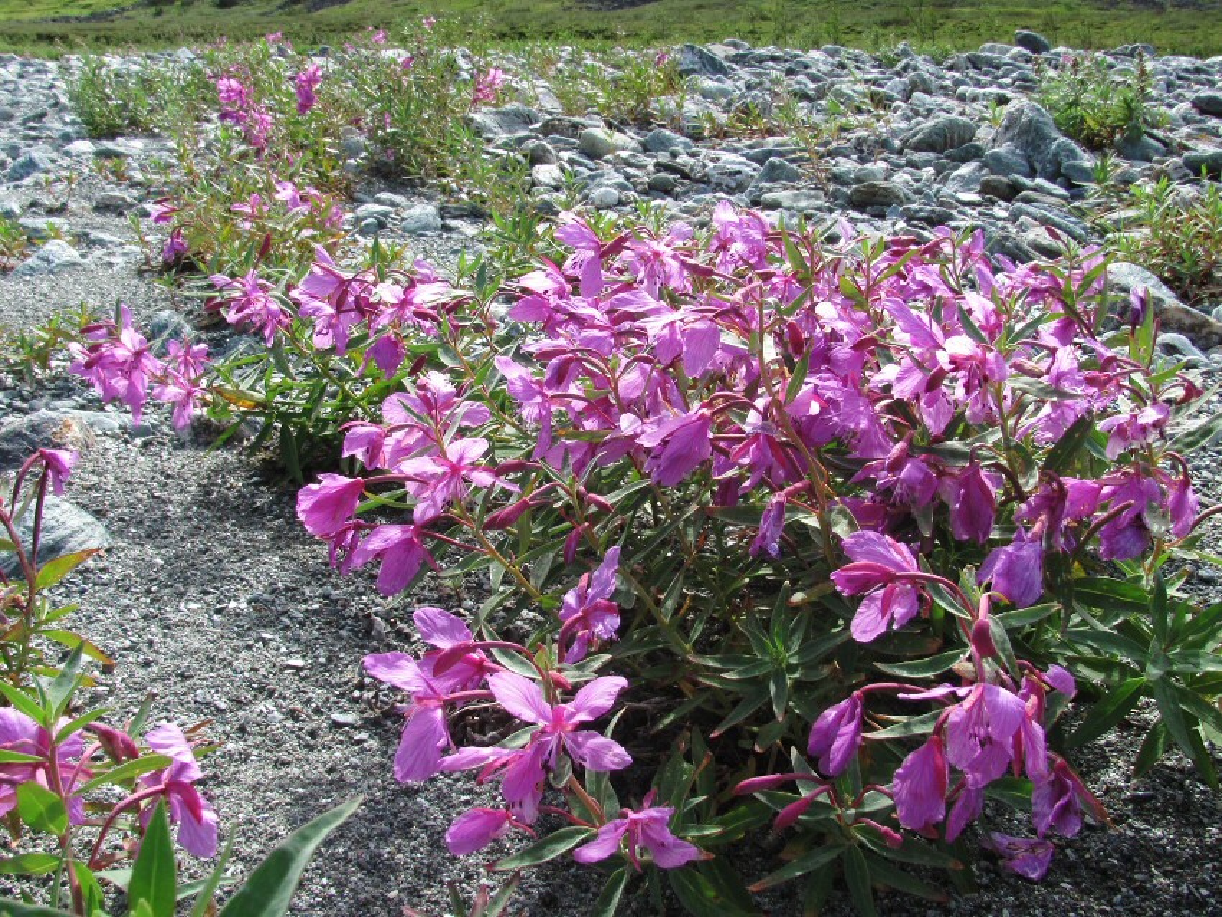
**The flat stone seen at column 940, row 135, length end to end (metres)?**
0.15 metres, roughly.

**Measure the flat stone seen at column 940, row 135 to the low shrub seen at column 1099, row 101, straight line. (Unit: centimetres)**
roughly 38 centimetres

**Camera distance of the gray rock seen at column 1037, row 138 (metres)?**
Its depth is about 2.71 metres.

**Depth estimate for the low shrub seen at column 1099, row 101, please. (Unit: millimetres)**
That's 2891 millimetres.

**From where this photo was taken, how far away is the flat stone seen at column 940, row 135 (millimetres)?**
Roughly 2816 millimetres from the viewpoint.

